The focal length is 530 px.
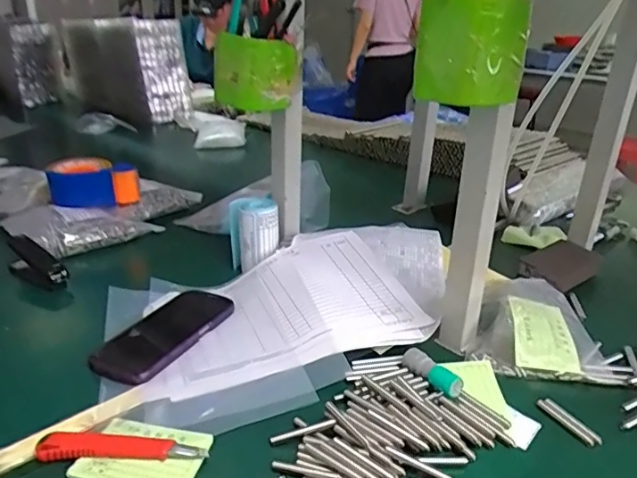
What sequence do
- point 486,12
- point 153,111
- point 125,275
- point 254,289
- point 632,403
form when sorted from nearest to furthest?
1. point 486,12
2. point 632,403
3. point 254,289
4. point 125,275
5. point 153,111

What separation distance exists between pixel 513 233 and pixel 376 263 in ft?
0.998

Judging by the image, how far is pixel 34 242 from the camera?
780mm

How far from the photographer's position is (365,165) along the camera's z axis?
1.415 meters

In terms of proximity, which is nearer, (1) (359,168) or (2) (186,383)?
(2) (186,383)

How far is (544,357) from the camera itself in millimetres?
557

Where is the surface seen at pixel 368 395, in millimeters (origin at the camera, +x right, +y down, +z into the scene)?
(49, 152, 511)

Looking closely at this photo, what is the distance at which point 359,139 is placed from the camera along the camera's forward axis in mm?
1373

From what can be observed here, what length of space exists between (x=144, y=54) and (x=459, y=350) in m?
1.505

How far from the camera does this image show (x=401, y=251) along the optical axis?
2.457ft

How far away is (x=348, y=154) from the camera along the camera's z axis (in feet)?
4.694

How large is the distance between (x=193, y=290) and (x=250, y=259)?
92 millimetres

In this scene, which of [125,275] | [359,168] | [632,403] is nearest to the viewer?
[632,403]

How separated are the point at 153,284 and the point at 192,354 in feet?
0.494

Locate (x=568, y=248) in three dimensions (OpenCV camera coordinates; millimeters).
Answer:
(377, 14, 794)

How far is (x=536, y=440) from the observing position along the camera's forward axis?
0.475 meters

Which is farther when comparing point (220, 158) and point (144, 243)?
point (220, 158)

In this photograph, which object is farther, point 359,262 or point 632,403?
point 359,262

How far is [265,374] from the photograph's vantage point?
20.84 inches

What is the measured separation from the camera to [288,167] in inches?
29.10

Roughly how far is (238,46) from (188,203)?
46.6 cm

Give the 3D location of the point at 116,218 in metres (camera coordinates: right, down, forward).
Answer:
(-0.329, -0.034, 0.858)

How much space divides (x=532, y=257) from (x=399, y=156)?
0.596 metres
